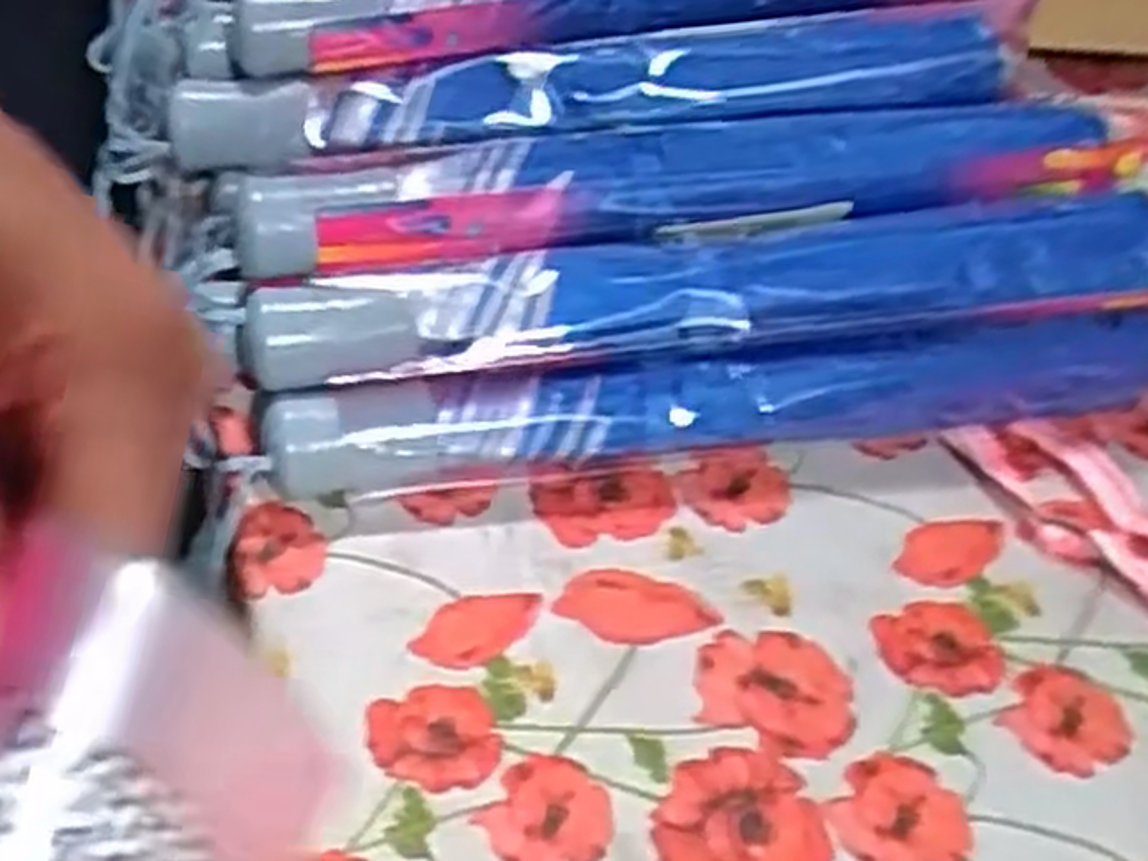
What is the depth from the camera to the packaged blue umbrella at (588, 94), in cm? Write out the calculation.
Opposite edges: (164, 131), (1007, 46)
Physical size parallel to the image plane ≈ 34.7 cm
Size in the image = sqrt((1007 - 164)^2 + (131 - 46)^2) = 847 px
Focal length ≈ 1300 px
Depth = focal length * physical size / size in the image = 1300 * 34.7 / 847 = 53.3 cm
